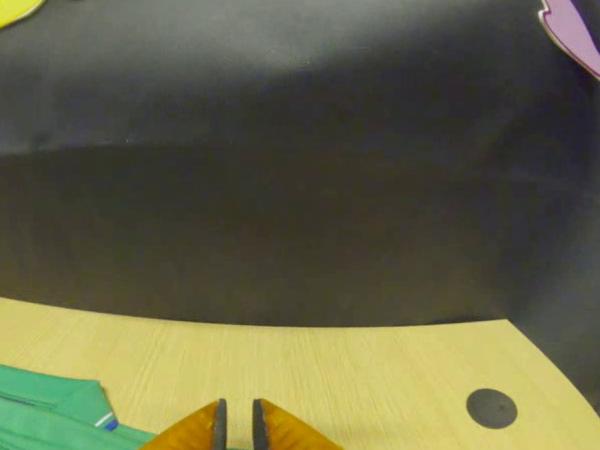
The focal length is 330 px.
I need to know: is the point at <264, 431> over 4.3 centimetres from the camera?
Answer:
Yes.
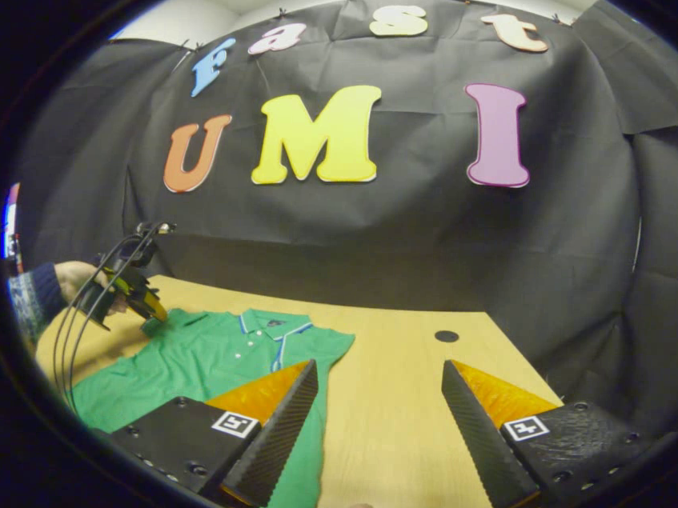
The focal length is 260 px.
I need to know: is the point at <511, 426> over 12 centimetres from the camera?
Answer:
No.
